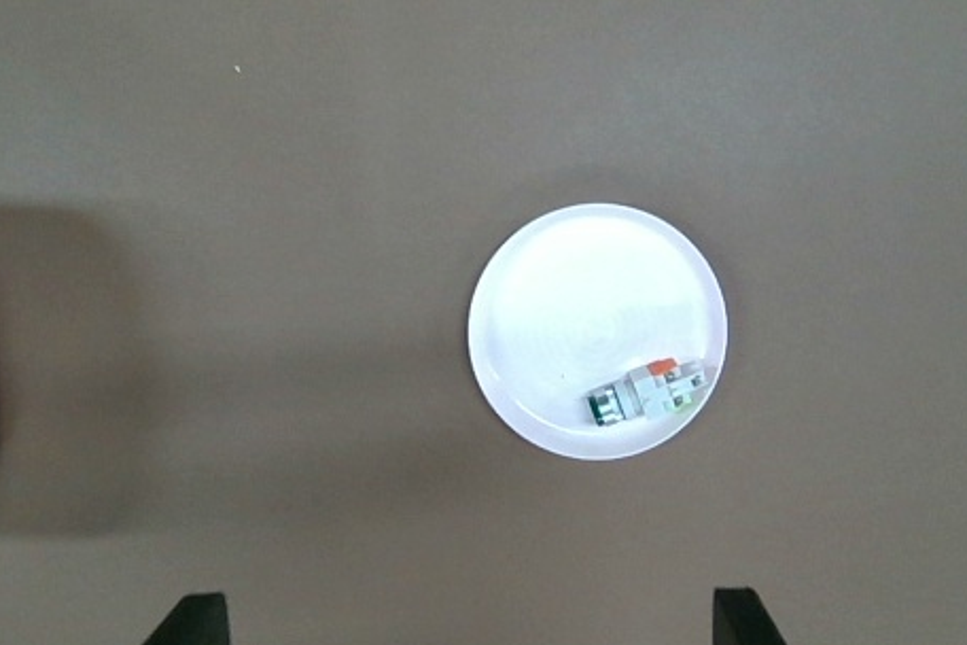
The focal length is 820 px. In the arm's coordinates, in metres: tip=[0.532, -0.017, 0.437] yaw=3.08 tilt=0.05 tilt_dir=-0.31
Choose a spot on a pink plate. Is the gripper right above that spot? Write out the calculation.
Pink plate: pixel (565, 293)
Spot straight below the gripper: (536, 326)
Gap right in the picture: about 0.022 m
Gap up in the picture: about 0.024 m
Picture right, in the arm's axes = (cos(yaw), sin(yaw)) = (cos(3.08), sin(3.08)) = (-0.998, 0.062)
Picture up, in the arm's axes = (-sin(yaw), cos(yaw)) = (-0.062, -0.998)
Move = gap right * picture right + gap up * picture up = 0.022 * (-0.998, 0.062) + 0.024 * (-0.062, -0.998) = (-0.023, -0.023) m
Target = tip + move = (0.532, -0.017) + (-0.023, -0.023) = (0.509, -0.040) m
Distance to move = sqrt((-0.023)^2 + (-0.023)^2) = 0.033 m
Lined up (within 0.02 m)? 0.033 >= 0.02, so no
